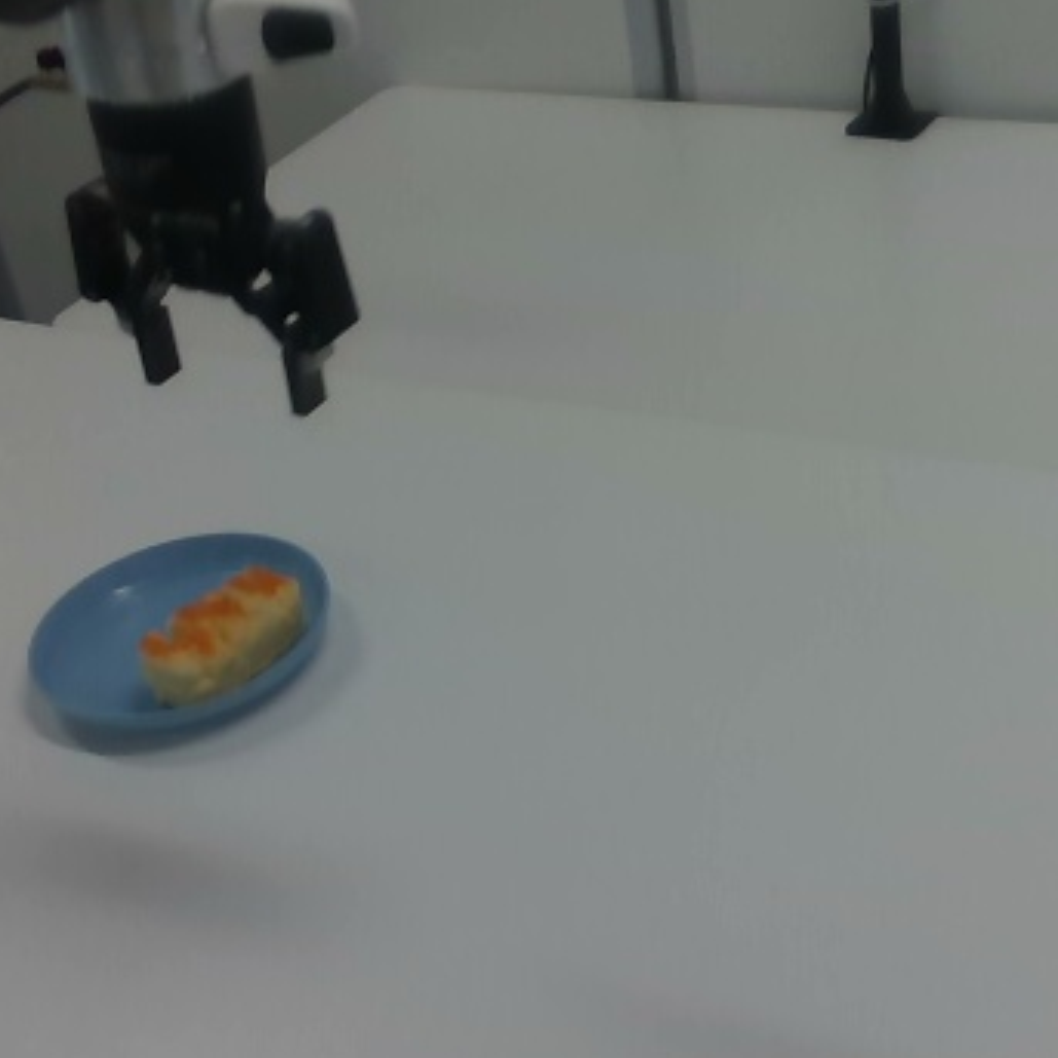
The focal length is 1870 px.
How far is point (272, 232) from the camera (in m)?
0.873
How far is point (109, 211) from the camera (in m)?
0.916
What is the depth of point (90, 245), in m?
0.924
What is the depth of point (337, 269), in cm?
88.4
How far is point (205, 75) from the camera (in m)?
0.822
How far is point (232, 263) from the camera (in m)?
0.885
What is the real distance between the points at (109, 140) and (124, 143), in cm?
1.0
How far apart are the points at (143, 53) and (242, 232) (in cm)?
9.9
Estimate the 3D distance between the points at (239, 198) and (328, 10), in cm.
9.6
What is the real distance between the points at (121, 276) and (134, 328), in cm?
2.9
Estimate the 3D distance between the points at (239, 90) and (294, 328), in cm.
11.3
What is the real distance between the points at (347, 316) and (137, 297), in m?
0.115
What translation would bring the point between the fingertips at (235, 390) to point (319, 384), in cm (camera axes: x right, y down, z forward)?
4.8, -0.1, -3.5
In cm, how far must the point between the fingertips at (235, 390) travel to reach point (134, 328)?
5.9
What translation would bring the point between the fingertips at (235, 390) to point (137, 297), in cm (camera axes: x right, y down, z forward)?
-4.5, -4.5, -2.0
